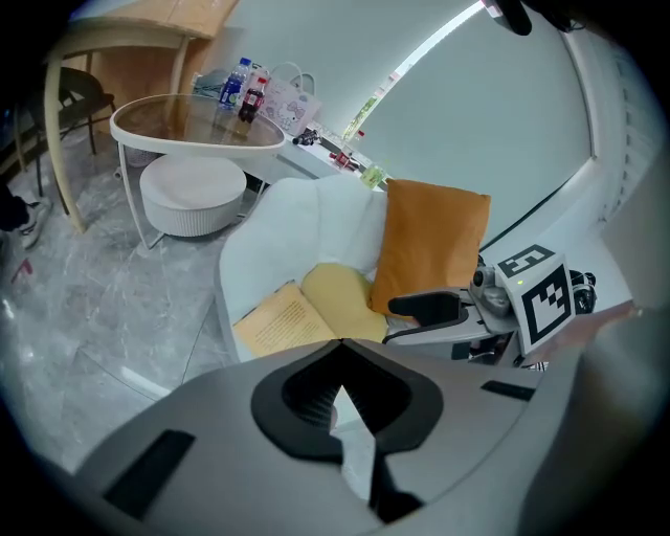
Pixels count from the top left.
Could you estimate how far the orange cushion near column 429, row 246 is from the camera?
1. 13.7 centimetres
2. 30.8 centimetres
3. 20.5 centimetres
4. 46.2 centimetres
4
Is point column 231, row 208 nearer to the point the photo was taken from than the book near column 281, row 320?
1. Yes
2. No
2
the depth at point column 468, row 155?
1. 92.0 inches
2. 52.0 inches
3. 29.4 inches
3
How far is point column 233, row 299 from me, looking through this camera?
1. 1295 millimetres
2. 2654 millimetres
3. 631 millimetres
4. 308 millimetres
4
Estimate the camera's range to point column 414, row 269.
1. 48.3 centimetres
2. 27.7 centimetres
1
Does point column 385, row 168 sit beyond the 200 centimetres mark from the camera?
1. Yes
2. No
2
